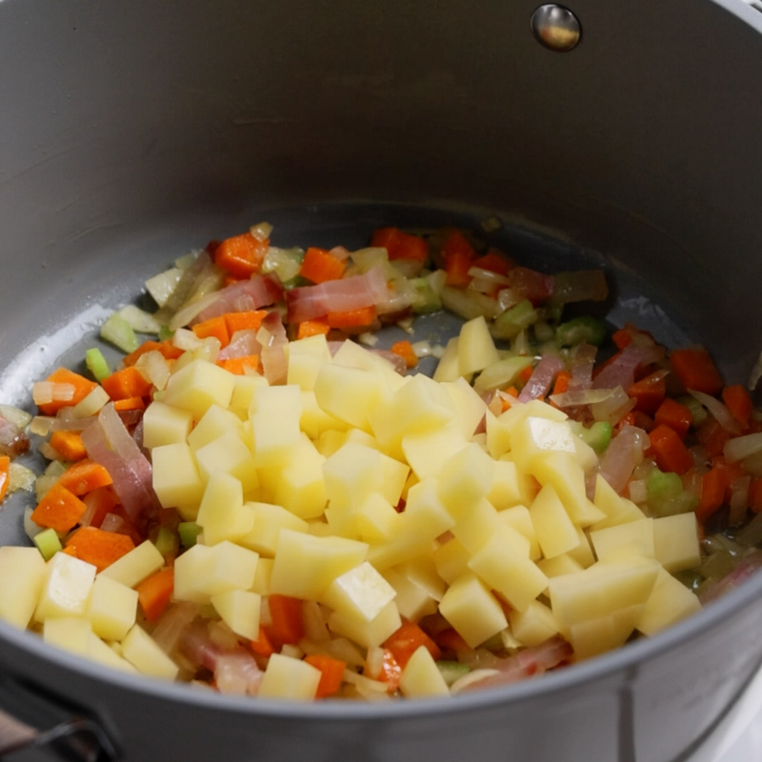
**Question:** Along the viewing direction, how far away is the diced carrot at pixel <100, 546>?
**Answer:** 0.308 metres

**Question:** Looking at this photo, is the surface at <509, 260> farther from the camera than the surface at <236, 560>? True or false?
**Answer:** True

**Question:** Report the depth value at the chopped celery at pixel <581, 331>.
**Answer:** 0.355 metres

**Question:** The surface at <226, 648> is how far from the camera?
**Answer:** 0.288 metres

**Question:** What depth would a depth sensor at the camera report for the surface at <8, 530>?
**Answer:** 0.324 metres

